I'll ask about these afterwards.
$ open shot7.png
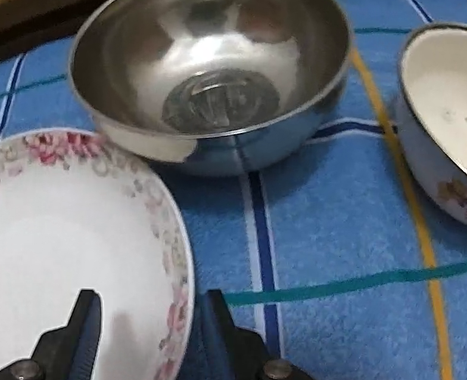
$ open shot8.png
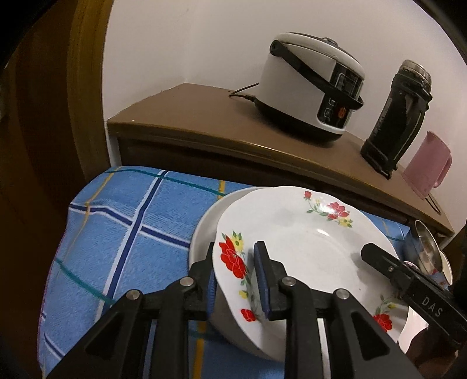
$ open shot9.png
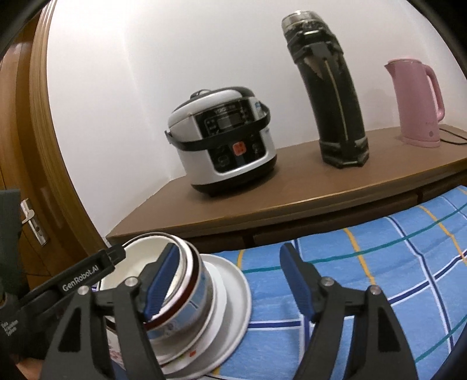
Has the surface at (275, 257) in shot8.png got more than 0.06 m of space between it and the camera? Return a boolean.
True
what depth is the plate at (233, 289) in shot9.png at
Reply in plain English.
Around 0.196 m.
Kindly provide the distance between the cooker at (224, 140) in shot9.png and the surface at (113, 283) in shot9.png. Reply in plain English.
0.275 m
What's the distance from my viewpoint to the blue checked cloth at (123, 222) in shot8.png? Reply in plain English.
The depth is 0.152 m.
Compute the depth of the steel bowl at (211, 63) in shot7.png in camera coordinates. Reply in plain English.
Its depth is about 0.187 m.
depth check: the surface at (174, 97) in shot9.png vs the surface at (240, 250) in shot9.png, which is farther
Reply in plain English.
My answer is the surface at (174, 97) in shot9.png.
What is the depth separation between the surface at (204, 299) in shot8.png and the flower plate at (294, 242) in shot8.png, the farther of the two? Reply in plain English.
The flower plate at (294, 242) in shot8.png is 0.091 m farther back.
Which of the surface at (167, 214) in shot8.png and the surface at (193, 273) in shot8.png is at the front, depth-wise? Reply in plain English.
Pretty sure it's the surface at (193, 273) in shot8.png.
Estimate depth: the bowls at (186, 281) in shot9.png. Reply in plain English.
Maybe 0.131 m.
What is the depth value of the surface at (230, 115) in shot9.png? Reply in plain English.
The surface at (230, 115) in shot9.png sits about 0.291 m away.
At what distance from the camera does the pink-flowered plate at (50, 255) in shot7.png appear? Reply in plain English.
Around 0.160 m.
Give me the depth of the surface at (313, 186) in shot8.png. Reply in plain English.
Close to 0.284 m.
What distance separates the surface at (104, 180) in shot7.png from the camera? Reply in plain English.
It's about 0.168 m away.
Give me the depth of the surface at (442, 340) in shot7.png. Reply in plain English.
Roughly 0.131 m.
